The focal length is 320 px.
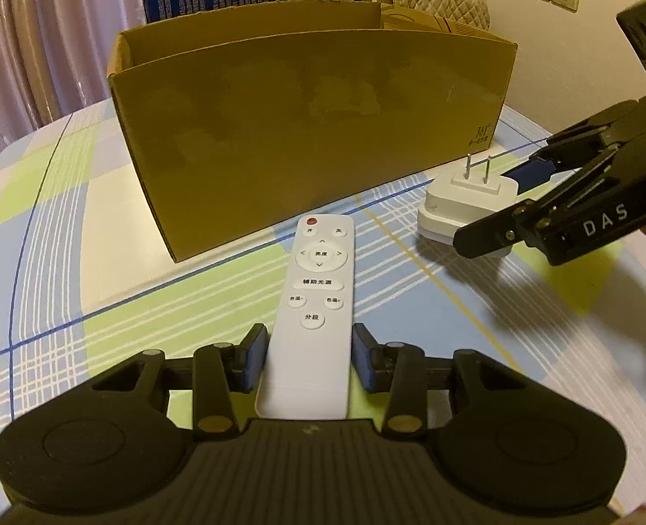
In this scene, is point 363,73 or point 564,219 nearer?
point 564,219

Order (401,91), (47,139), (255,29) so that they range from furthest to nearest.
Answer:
(47,139) > (255,29) > (401,91)

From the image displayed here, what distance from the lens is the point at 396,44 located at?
162 millimetres

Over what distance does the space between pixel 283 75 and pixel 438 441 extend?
166mm

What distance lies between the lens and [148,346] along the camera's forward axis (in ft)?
0.534

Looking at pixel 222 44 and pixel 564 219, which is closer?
pixel 564 219

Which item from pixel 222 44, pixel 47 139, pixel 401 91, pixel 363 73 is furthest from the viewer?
pixel 47 139

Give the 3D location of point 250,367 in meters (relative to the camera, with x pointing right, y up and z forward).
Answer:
(-0.025, -0.037, 0.110)

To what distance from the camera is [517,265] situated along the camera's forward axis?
0.210 meters

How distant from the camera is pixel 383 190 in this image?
25.7cm

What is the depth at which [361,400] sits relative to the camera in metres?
0.147

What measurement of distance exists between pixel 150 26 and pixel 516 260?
390 millimetres

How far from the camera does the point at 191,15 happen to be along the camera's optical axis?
238 mm

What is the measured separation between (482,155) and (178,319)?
327mm

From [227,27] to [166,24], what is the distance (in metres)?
0.067

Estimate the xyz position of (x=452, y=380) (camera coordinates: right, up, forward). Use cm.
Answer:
(4.0, -3.6, 8.9)

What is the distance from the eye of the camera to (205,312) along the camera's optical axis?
18.0 cm

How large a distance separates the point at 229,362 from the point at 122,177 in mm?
255

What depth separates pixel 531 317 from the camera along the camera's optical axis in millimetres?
181

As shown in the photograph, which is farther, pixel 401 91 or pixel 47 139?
pixel 47 139

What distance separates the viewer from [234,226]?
208mm

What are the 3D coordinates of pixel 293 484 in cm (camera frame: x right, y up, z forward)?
(-0.5, -3.8, 4.6)

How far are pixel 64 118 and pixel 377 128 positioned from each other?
20.88 inches
